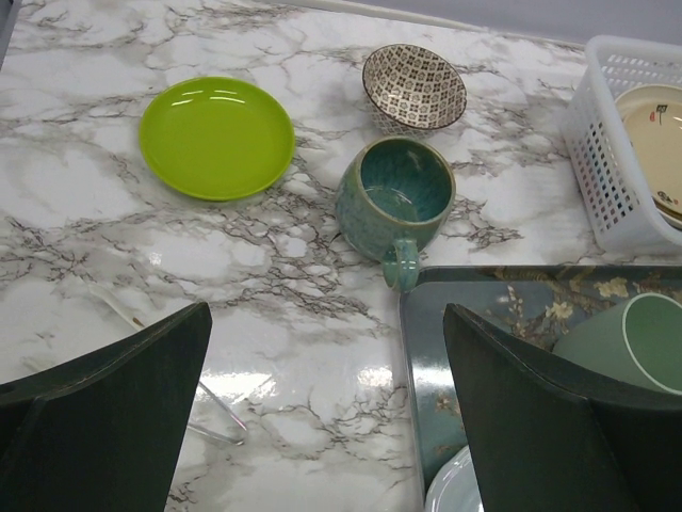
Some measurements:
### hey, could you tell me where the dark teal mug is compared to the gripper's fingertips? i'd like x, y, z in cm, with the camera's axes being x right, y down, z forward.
[6.1, -9.3, 28.5]

